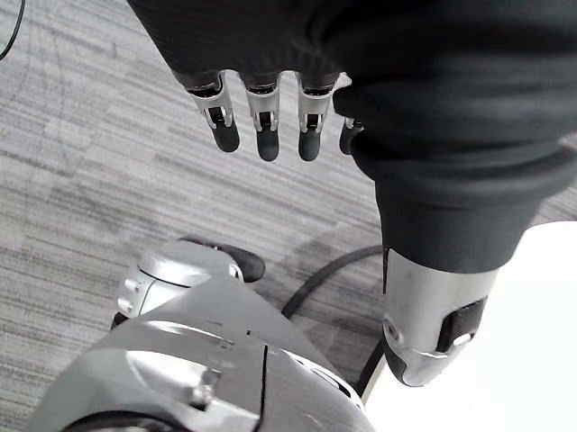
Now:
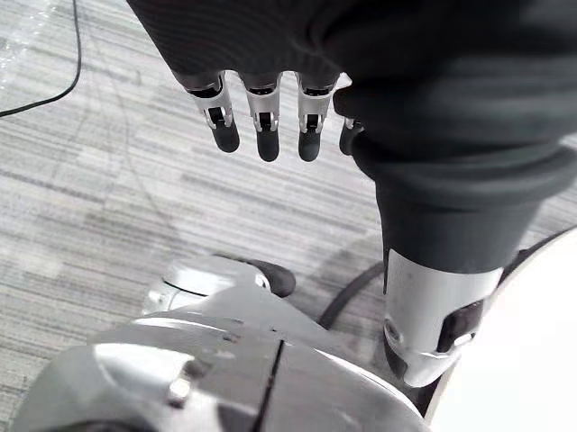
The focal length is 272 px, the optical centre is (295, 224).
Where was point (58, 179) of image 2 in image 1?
[23, 149]
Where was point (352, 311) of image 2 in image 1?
[317, 299]
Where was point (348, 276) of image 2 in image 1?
[316, 265]
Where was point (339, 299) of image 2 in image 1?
[305, 286]
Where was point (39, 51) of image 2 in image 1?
[11, 14]
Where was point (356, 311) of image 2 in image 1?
[320, 299]
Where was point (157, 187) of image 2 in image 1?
[128, 165]
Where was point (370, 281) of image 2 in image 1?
[337, 270]
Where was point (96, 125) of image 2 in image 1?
[65, 96]
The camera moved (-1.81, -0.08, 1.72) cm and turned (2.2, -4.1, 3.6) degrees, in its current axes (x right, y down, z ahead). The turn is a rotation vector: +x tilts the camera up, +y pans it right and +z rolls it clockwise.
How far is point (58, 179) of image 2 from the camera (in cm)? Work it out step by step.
In image 1: (23, 149)
Lens distortion: small
Without the rotation = (23, 149) rotated by (-2.2, 4.1, -3.6) degrees = (58, 180)
Disparity in y = 180 - 179 = 1 px, too small to triangulate
Depth: about 55.4 cm
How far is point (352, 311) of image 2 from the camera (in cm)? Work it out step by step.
In image 1: (317, 299)
Lens distortion: small
Without the rotation = (317, 299) rotated by (-2.2, 4.1, -3.6) degrees = (342, 309)
Disparity in x = 342 - 352 = -10 px
Pixels from centre = 342 - 295 = 47 px
Depth = (focal length * move right - pixels from centre * move ahead) / disparity = (272 * (-1.81) - 47 * 1.72) / (-10) = (-492.32 - 80.84) / (-10) = -573.16 / (-10) = 57.3 cm
